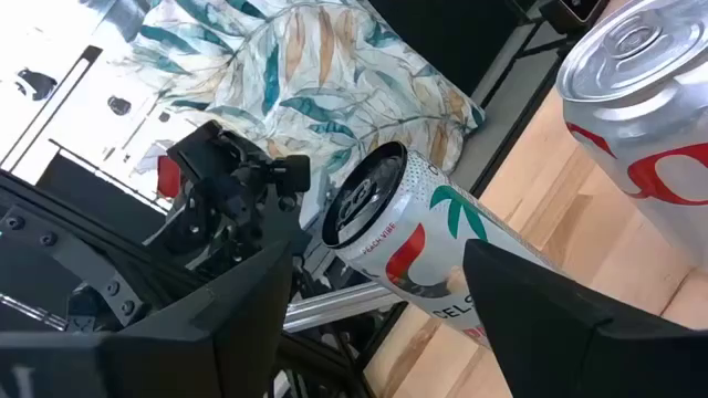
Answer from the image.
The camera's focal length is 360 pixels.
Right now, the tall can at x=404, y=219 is 2.6 centimetres from the gripper tips.
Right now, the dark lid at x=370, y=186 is 4.7 centimetres from the gripper tips.
